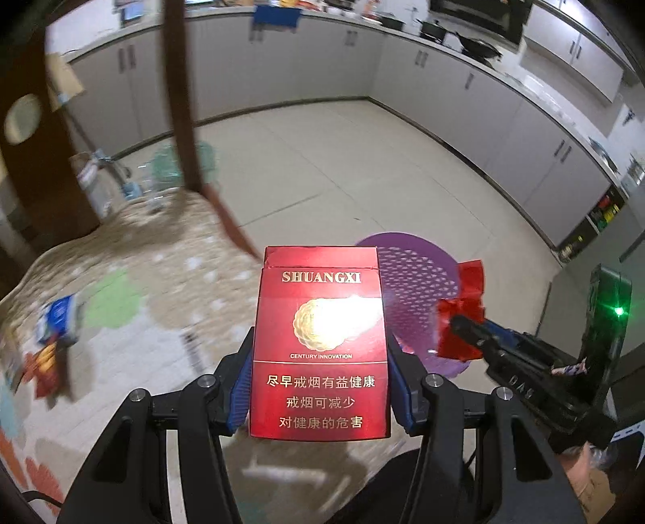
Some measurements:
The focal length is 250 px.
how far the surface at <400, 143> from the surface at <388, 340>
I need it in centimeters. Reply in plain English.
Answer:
The distance separating the surface at <400, 143> and the surface at <388, 340> is roughly 164.3 cm.
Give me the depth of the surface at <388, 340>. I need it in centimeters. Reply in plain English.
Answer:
Measured from the camera, the surface at <388, 340> is 10.1 cm away.
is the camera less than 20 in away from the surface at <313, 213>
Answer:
Nope
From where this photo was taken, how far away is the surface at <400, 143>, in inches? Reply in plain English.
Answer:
In this image, the depth of the surface at <400, 143> is roughly 55.9 in.
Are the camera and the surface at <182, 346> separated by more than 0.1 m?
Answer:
Yep
